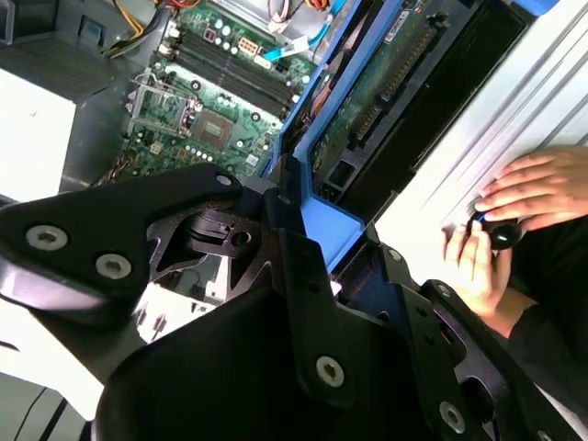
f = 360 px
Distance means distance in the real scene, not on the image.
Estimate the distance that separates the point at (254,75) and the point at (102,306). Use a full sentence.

Measured point to point, the point at (254,75) and the point at (102,306) are 37.2 cm apart.

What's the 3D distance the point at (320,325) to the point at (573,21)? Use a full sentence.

Measured point to point, the point at (320,325) and the point at (573,21) are 48.7 cm apart.

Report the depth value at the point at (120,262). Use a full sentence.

The point at (120,262) appears at a camera distance of 6.8 cm.

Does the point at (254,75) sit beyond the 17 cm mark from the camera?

yes

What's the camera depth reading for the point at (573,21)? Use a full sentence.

From where the picture was taken, the point at (573,21) is about 38.5 cm away.

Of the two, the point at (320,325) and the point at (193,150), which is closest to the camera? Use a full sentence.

Out of the point at (320,325) and the point at (193,150), closest to the camera is the point at (320,325).

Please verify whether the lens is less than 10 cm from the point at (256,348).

yes

